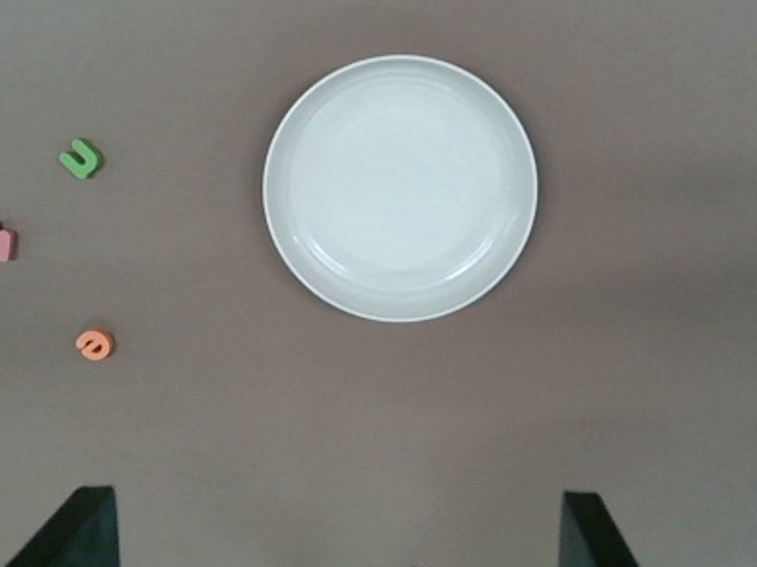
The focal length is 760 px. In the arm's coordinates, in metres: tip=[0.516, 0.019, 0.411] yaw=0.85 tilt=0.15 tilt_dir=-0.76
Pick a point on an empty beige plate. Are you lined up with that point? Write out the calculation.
Empty beige plate: pixel (401, 186)
Going straight down, the gripper lands at: (378, 169)
Offset right in the picture ≈ 0.018 m
Offset up in the picture ≈ -0.012 m
Picture right, in the arm's axes = (cos(yaw), sin(yaw)) = (cos(0.85), sin(0.85)) = (0.660, 0.751)
Picture up, in the arm's axes = (-sin(yaw), cos(yaw)) = (-0.751, 0.660)
Move = offset right × picture right + offset up × picture up = 0.018 × (0.660, 0.751) + (-0.012) × (-0.751, 0.660) = (0.021, 0.006) m
Target = tip + move = (0.516, 0.019) + (0.021, 0.006) = (0.537, 0.025) m
Length of the move = √(0.021² + 0.006²) = 0.022 m
Lined up (within 0.02 m)? 0.022 ≥ 0.02, so no
